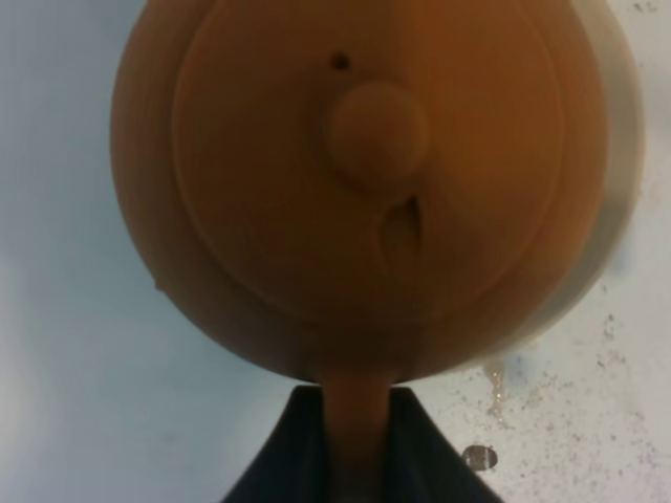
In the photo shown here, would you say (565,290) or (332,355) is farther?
(565,290)

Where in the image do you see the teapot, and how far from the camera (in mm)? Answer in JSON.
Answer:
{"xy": [356, 189], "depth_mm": 93}

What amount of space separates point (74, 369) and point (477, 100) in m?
0.129

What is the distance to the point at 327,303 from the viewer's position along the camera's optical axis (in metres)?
0.095

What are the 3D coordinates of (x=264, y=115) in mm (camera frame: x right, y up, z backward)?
(-10, 19, -93)

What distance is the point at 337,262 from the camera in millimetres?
94

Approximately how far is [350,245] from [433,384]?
82mm

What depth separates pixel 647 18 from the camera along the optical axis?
0.149 m

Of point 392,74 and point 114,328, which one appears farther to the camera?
point 114,328

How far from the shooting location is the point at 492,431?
16.5cm

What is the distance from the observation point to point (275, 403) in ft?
0.548

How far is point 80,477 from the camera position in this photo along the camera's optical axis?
0.569 ft

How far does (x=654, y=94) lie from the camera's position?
0.494 feet

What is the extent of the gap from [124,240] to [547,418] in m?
0.117

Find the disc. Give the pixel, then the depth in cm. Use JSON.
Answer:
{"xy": [626, 200], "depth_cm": 15.3}

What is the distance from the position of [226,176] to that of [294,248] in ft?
0.049

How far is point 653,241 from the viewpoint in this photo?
0.155 metres

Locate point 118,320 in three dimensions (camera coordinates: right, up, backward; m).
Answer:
(-0.056, -0.019, -0.167)

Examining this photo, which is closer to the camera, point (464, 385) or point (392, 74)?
point (392, 74)
